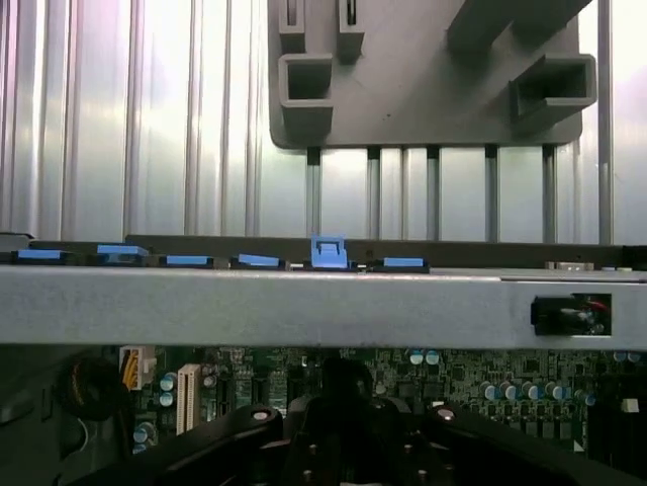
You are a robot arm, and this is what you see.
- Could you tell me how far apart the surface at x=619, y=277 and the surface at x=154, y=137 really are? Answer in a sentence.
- It's about 26.0 cm.
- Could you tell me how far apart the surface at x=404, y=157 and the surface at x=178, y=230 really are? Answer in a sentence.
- It's about 15.8 cm.
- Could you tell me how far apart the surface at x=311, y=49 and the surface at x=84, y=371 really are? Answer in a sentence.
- It's about 22.8 cm.
